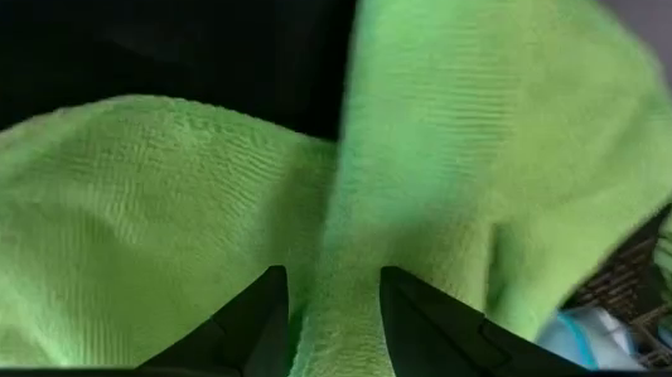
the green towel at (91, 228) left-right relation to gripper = left
